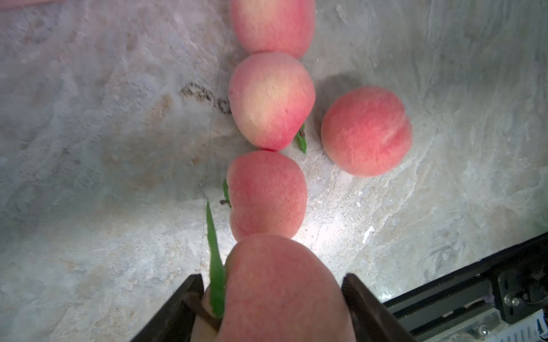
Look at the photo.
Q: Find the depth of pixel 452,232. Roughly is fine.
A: Approximately 24 centimeters
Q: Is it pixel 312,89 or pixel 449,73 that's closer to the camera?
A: Pixel 312,89
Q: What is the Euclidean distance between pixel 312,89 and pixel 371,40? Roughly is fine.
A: Approximately 13 centimeters
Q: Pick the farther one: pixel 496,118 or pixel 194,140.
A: Pixel 496,118
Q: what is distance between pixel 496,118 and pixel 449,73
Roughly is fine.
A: Approximately 9 centimeters
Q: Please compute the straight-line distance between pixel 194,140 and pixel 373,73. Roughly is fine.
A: Approximately 21 centimeters
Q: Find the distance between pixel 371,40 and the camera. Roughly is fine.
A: Approximately 22 centimeters
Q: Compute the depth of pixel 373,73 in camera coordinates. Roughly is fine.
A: Approximately 22 centimeters
